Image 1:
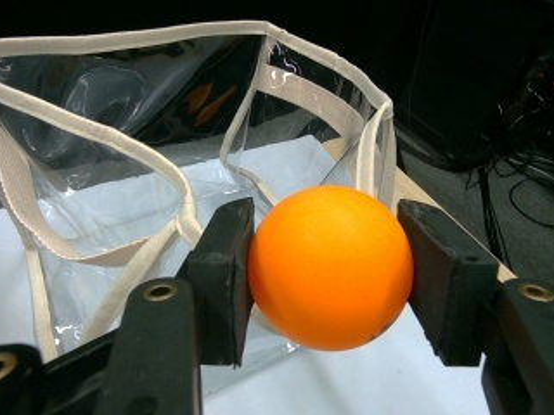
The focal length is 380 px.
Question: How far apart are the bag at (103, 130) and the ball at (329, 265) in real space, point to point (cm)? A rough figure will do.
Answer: My estimate is 17 cm.

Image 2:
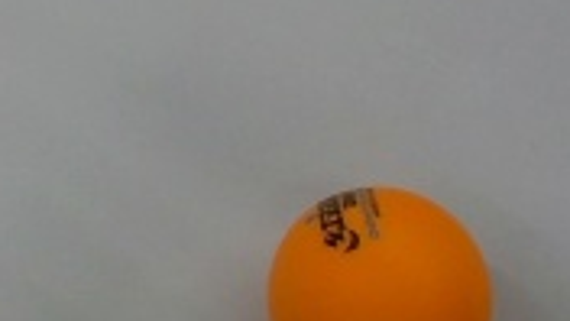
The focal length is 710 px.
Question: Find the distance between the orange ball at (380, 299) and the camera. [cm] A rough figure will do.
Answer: Depth: 11 cm.

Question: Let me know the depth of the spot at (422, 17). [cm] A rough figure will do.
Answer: That's 20 cm.

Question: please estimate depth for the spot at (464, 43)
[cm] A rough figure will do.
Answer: It's 19 cm away.

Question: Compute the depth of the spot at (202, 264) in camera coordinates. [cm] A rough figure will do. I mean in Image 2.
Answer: It's about 15 cm away.

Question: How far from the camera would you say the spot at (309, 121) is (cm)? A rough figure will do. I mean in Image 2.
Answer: The spot at (309, 121) sits about 18 cm away.

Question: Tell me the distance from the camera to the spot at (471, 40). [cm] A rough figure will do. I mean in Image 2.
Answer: Maybe 19 cm.

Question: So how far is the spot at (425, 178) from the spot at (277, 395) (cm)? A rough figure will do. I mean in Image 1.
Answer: Approximately 140 cm.

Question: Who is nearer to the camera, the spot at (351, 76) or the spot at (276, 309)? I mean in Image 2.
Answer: That would be the spot at (276, 309).

